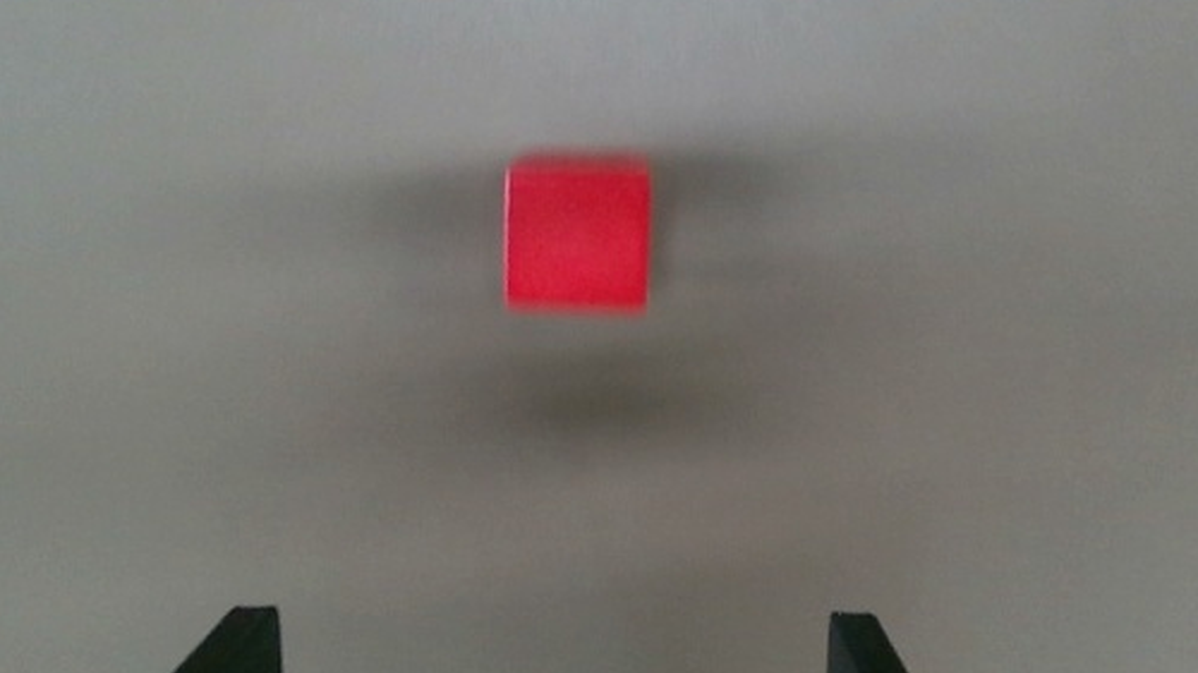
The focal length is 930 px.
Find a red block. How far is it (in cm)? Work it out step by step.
Pixel: (578, 209)
Edge pixels: (506, 229), (648, 233)
Span in pixels = √((648 − 506)² + (233 − 229)²) = 142 px
True span ≈ 4.7 cm
Distance from the camera = focal length × true span ÷ span in pixels = 930 × 4.7 ÷ 142 = 30.8 cm
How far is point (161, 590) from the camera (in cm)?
39.9
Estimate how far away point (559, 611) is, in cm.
40.1
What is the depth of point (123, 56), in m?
0.343
